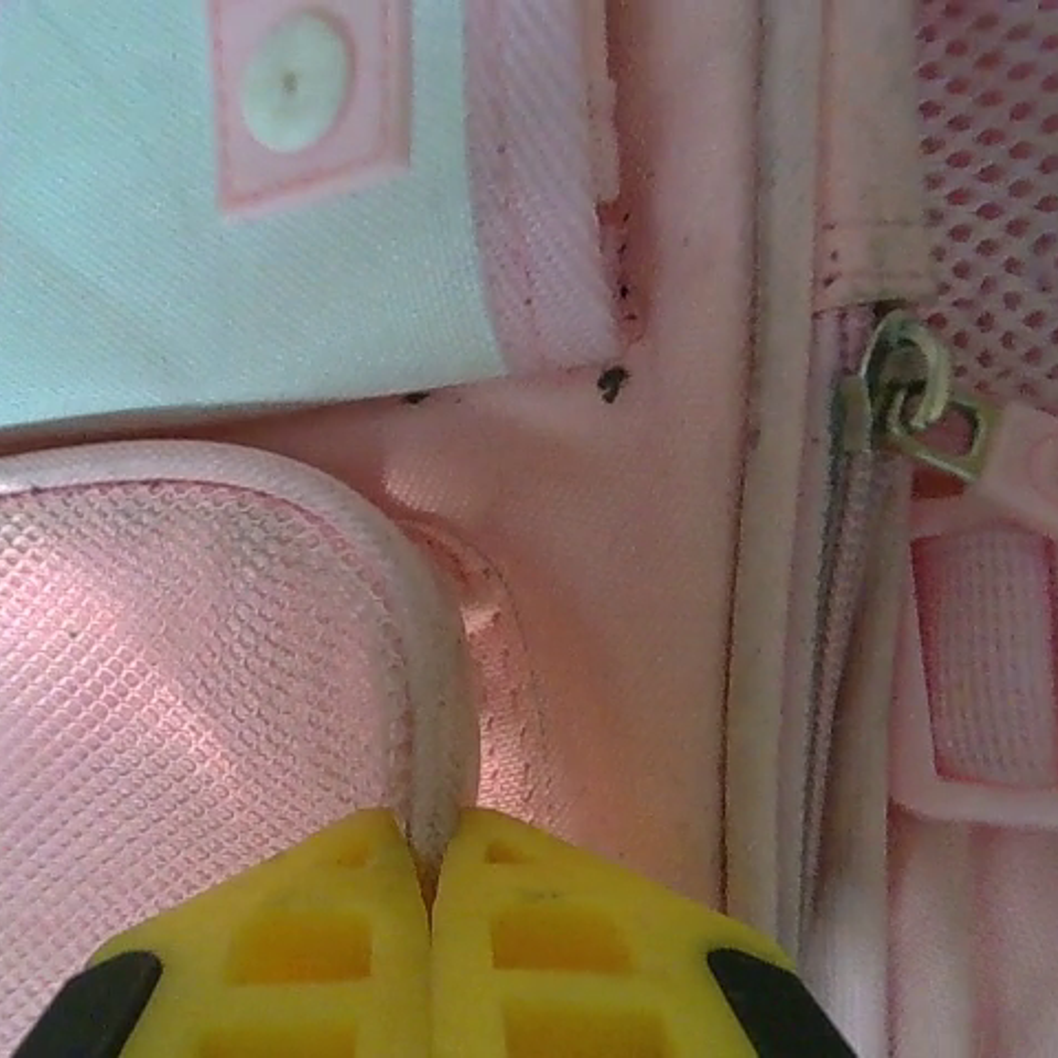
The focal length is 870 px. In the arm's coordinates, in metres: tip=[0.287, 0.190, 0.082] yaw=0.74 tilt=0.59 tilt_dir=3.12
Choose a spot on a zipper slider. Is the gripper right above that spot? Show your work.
Zipper slider: at (909, 391)
Spot straight below the gripper: (479, 811)
Offset right in the image ≈ 0.045 m
Offset up in the image ≈ 0.048 m
Image right, in the arm's axes = (cos(yaw), sin(yaw)) = (cos(0.74), sin(0.74)) = (0.738, 0.674)
Image up, in the arm's axes = (-sin(yaw), cos(yaw)) = (-0.674, 0.738)
Move = offset right × image right + offset up × image up = 0.045 × (0.738, 0.674) + 0.048 × (-0.674, 0.738) = (0.001, 0.066) m
Target = tip + move = (0.287, 0.190) + (0.001, 0.066) = (0.288, 0.256) m
Length of the move = √(0.001² + 0.066²) = 0.066 m
Lined up (within 0.02 m)? 0.066 ≥ 0.02, so no
